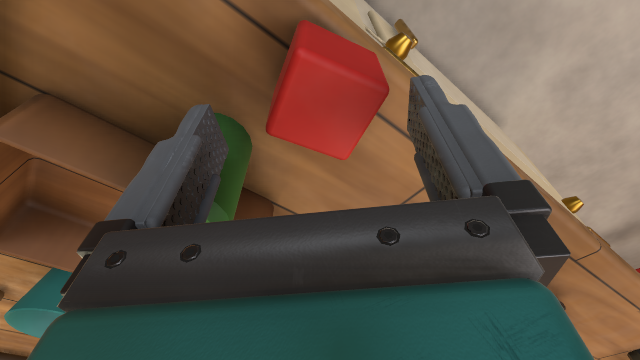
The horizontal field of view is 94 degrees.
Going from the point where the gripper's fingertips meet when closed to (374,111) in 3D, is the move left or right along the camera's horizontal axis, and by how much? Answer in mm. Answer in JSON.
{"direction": "right", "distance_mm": 32}

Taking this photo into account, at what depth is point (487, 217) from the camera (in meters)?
0.062

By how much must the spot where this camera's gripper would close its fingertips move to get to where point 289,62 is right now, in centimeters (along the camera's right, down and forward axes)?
(-1.0, -2.1, -1.4)

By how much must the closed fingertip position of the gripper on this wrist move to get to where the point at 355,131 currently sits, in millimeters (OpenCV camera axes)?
(23, 7, 7)

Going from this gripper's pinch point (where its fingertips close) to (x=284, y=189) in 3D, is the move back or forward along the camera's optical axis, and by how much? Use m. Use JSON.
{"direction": "forward", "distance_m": 0.105}

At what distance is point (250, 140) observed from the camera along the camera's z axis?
0.219m

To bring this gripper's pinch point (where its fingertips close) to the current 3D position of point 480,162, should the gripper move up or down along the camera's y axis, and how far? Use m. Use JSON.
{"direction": "down", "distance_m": 0.027}

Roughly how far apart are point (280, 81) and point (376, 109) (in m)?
0.051

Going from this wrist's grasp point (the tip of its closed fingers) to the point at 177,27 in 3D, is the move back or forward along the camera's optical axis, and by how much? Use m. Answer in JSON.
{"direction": "forward", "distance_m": 0.019}

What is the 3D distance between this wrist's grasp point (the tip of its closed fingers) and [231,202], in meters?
0.068

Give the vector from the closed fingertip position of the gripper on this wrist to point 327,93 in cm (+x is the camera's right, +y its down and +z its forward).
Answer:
(0.8, -0.9, -0.7)

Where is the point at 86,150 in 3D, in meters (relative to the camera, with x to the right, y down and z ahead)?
(-0.144, -0.018, 0.184)

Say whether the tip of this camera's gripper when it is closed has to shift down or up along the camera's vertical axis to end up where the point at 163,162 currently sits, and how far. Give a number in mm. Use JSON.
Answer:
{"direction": "down", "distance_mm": 26}

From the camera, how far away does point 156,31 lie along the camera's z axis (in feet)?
0.559

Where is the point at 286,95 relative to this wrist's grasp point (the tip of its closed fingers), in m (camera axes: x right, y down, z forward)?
(-0.012, -0.008, -0.007)

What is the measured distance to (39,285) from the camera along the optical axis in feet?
0.922

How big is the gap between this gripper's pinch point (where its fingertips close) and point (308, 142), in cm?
1.7

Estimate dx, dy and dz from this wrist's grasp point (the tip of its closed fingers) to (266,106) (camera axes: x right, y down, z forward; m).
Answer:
(-0.032, -0.018, 0.052)

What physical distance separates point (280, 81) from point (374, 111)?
0.051m

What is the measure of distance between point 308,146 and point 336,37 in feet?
0.202
